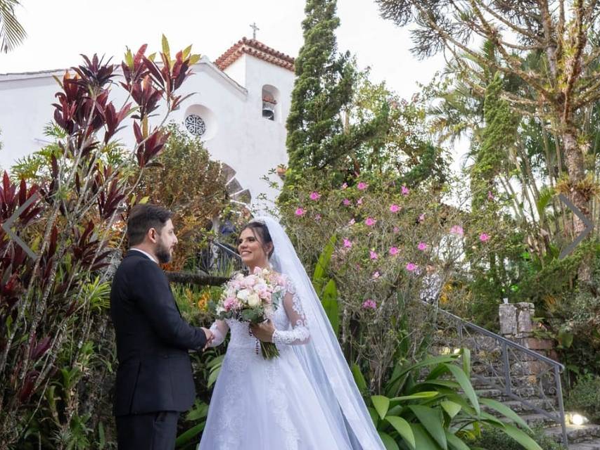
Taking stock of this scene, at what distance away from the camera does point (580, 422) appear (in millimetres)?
9218

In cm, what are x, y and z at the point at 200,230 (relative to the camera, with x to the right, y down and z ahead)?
(-155, 8, 904)

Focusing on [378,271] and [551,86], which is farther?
[551,86]

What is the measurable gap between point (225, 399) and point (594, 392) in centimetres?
846

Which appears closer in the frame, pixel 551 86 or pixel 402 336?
pixel 402 336

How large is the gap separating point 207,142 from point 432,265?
30.7 ft

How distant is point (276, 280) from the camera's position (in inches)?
149

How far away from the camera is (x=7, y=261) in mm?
3169

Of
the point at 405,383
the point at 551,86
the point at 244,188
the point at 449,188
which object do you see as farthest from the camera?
the point at 244,188

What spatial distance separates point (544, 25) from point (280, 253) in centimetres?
1125

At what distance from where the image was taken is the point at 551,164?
17832mm

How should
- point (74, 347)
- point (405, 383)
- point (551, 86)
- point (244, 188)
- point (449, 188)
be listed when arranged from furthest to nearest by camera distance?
point (244, 188), point (551, 86), point (449, 188), point (405, 383), point (74, 347)

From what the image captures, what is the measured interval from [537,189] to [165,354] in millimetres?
17648

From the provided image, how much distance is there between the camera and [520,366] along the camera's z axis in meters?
9.97

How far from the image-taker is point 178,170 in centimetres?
941

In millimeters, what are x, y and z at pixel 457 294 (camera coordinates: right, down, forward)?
(1910, 840, 7005)

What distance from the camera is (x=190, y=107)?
14750 millimetres

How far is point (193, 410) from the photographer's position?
189 inches

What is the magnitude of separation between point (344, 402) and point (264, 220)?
54.5 inches

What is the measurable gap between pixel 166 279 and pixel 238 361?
937mm

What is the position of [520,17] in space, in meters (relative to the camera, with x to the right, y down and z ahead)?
(5.21, -4.92, 13.67)

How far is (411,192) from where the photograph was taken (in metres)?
7.01
